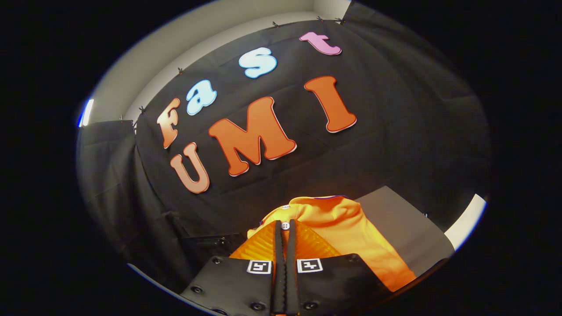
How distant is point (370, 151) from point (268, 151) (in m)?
0.504

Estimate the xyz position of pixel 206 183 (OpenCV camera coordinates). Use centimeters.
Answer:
(-45.8, 15.7, 72.0)

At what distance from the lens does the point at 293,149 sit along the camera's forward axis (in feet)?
2.107

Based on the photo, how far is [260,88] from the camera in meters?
0.608

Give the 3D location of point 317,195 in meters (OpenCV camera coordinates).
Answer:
(0.163, 0.201, 0.678)

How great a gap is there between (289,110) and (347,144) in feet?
1.075

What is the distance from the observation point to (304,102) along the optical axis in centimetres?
59.8

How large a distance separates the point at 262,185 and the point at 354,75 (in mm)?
828

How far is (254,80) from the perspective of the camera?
607 mm

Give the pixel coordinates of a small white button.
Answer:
[285, 225]

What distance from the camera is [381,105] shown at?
555 millimetres

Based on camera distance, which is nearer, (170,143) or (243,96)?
(243,96)

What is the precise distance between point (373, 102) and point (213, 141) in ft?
2.828

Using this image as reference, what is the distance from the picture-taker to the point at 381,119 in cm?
57.1

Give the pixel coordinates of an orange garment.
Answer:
(347,228)

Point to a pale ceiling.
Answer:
(184, 48)

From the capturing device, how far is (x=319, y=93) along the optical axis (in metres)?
0.583

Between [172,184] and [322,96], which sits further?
[172,184]

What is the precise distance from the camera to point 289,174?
2.195 feet
